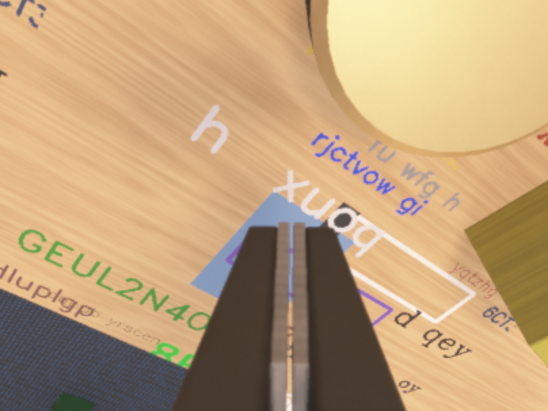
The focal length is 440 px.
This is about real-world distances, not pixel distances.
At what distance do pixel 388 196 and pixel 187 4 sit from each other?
103 mm

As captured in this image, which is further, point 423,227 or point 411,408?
point 411,408

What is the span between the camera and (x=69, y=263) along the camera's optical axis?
20.0 cm

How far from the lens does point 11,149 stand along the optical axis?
16.8cm

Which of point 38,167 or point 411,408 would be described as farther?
point 411,408

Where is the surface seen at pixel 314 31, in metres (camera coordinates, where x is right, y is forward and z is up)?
(0.010, 0.111, 0.045)

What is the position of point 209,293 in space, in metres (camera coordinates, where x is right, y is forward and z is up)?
(-0.030, 0.210, -0.041)

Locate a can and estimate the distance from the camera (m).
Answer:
[467,26], 0.106 m

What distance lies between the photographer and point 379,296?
0.210 m

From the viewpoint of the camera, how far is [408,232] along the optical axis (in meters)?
0.188

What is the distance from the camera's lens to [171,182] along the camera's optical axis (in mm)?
175

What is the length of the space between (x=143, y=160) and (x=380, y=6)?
105 mm

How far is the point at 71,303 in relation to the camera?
0.215m

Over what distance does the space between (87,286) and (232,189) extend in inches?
3.45

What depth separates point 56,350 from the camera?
67.14 inches

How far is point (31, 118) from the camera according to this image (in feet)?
0.528

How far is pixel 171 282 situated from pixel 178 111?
0.278 ft
